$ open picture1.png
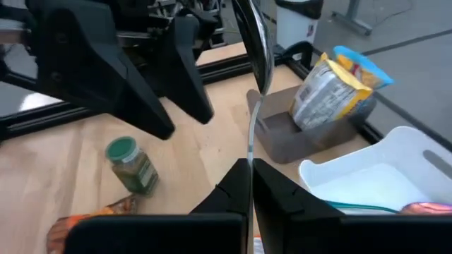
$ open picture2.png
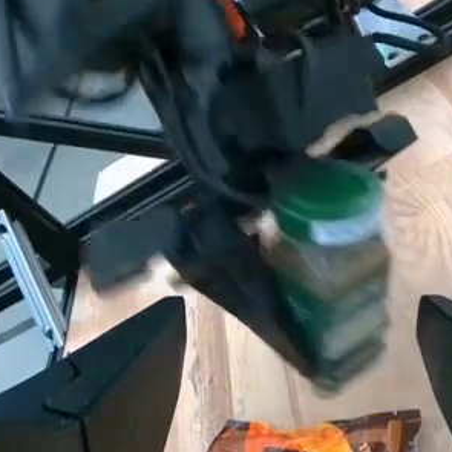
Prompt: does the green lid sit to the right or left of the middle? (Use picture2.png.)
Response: right

